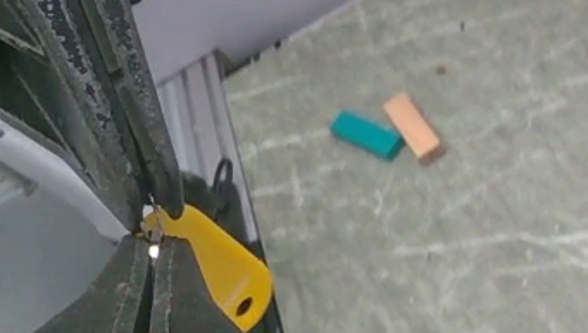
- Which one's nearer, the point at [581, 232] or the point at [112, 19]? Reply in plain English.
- Of the point at [581, 232] and the point at [112, 19], nearest the camera position is the point at [112, 19].
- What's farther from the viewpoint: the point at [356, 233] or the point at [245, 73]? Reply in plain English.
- Of the point at [356, 233] and the point at [245, 73], the one sitting further away is the point at [245, 73].
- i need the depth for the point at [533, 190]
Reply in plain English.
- The point at [533, 190] has a depth from the camera of 64.4 centimetres.
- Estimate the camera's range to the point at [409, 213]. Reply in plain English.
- Along the camera's viewing axis, the point at [409, 213] is 68.7 centimetres out.
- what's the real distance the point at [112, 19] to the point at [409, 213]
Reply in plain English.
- The point at [112, 19] and the point at [409, 213] sit about 56.9 centimetres from each other.
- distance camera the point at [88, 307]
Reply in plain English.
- The range from the camera to the point at [88, 307] is 10.0 centimetres.
